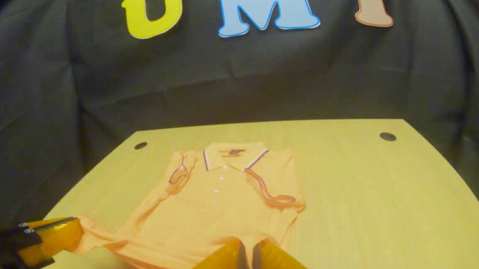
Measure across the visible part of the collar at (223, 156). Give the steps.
Physical span ~ 15.3 cm
Edge pixels: (203, 156), (262, 156)
Span in pixels = 262 - 203 = 59 px
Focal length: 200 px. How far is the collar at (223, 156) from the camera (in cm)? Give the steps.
Depth = focal length * physical span / span in pixels = 200 * 15.3 / 59 = 51.9 cm
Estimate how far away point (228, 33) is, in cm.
56.6
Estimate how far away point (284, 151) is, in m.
0.491
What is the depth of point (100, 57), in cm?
65.7
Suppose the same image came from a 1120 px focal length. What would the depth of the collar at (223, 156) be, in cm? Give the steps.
Depth = focal length * physical span / span in pixels = 1120 * 15.3 / 59 = 290.4 cm
